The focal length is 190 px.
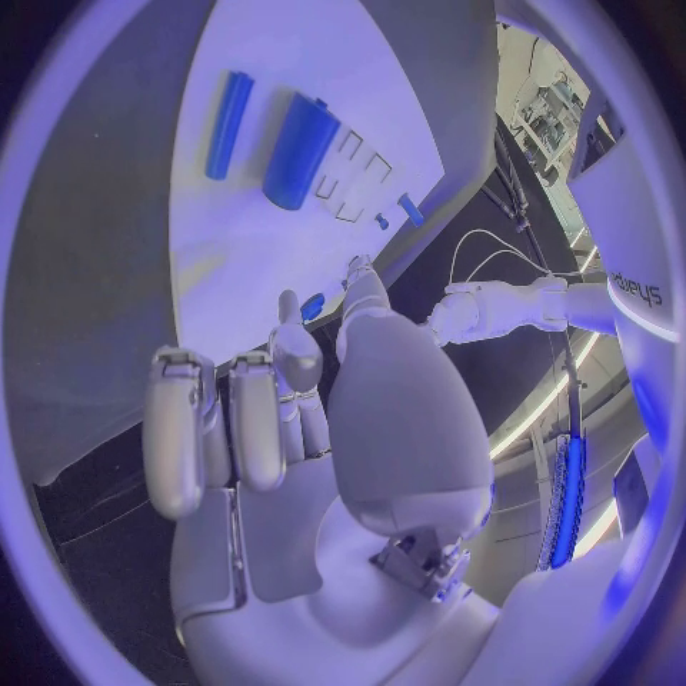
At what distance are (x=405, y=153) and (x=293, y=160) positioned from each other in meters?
0.166

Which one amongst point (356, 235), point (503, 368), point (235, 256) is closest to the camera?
point (235, 256)

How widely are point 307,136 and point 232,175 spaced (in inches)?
2.18

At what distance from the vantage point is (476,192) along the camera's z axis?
499 mm

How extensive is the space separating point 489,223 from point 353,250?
635 millimetres

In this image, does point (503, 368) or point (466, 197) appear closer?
point (466, 197)

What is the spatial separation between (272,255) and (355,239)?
0.140 meters

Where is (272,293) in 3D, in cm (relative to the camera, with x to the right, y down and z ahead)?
(-8.9, -5.5, 25.6)

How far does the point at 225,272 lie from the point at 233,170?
0.283 ft

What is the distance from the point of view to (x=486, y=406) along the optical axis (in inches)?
36.36

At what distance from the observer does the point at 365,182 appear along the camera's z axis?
0.164m

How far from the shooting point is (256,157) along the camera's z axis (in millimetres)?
102

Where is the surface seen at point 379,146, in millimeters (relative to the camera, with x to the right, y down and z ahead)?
(44, -159, 154)

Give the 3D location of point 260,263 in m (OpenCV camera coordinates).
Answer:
(-0.082, -0.069, 0.193)

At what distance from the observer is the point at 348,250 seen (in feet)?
0.968

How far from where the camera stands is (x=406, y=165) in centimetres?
20.0

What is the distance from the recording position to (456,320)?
1.192ft

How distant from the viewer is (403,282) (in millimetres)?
774

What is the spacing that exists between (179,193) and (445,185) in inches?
17.56

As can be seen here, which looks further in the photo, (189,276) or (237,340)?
(237,340)

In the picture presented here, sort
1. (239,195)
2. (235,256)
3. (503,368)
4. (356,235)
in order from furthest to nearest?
(503,368)
(356,235)
(235,256)
(239,195)

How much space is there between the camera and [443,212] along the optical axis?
461 millimetres
